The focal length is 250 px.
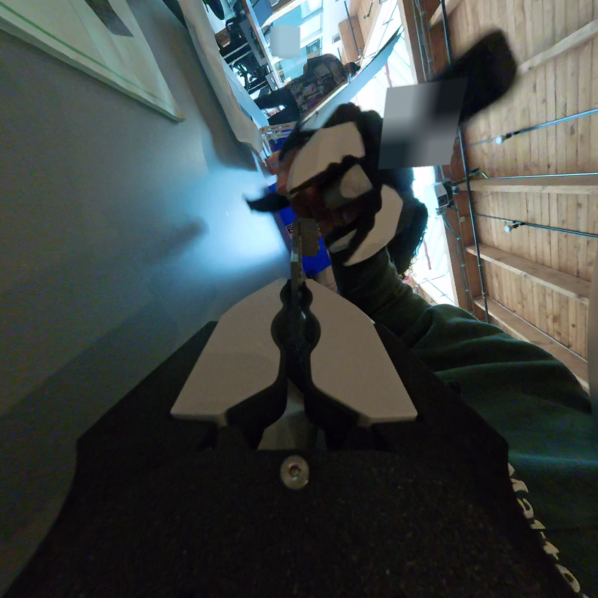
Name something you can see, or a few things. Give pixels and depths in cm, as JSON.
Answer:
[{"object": "small grey brick", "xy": [310, 236], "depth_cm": 14.5}]

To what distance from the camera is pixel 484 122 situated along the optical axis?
12.240ft

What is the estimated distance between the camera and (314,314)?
10.0 centimetres

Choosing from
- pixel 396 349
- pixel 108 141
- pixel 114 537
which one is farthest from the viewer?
pixel 108 141

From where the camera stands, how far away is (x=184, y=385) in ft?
0.229

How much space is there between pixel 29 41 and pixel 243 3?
124.54 inches

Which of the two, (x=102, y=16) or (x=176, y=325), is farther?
(x=102, y=16)

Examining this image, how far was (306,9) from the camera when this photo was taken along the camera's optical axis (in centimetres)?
461.6

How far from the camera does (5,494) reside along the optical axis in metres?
0.074

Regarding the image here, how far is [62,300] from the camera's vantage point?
0.343 feet

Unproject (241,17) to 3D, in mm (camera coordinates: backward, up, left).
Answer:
(-2335, 2622, 535)

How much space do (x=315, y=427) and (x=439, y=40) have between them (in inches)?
229.18

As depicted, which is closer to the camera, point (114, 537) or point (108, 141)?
point (114, 537)

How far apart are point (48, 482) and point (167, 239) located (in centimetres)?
14.4

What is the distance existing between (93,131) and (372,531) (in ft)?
0.729

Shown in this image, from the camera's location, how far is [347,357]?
0.080m

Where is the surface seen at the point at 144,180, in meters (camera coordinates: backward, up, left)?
(-0.180, 0.085, 0.111)

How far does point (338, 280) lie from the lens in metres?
0.364
